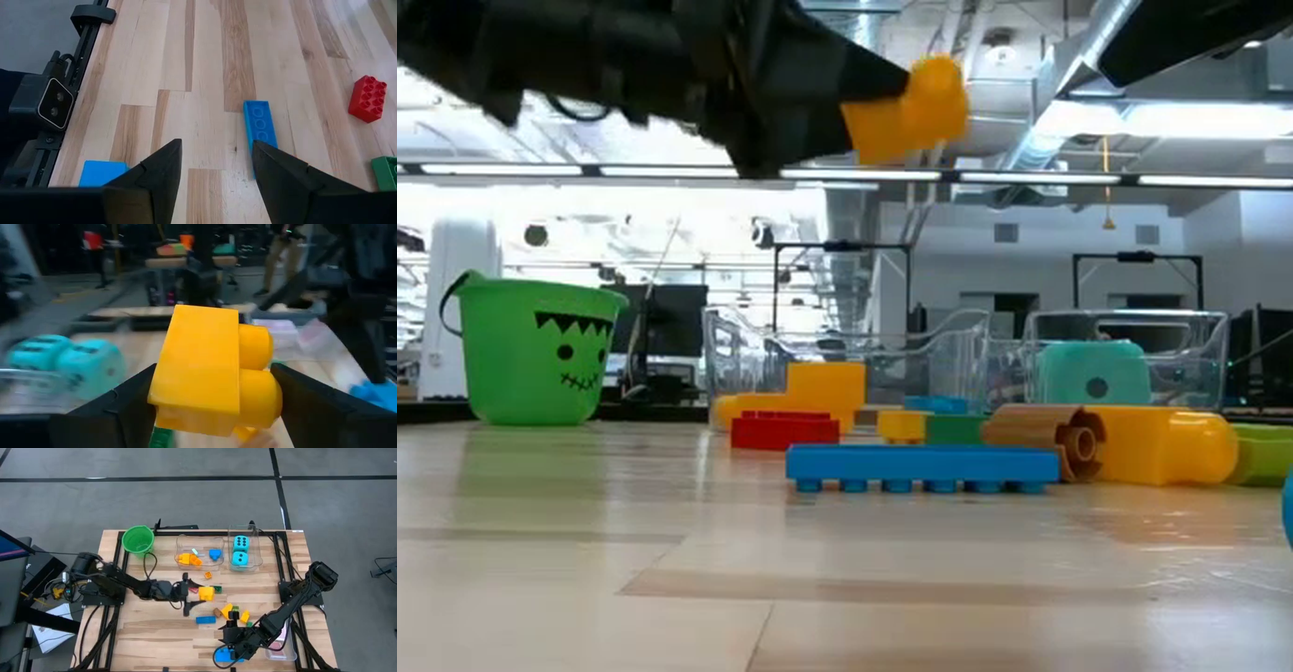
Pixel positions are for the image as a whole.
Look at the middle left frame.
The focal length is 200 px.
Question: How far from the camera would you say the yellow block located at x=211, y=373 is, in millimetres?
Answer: 90 mm.

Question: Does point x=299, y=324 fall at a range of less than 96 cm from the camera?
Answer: Yes.

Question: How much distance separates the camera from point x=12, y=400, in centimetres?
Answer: 35.7 cm.

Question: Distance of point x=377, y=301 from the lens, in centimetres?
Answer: 16.5 cm.

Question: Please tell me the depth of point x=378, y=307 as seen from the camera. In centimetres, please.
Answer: 16.8 cm.

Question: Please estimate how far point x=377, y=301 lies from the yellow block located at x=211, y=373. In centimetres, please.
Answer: 16.8 cm.

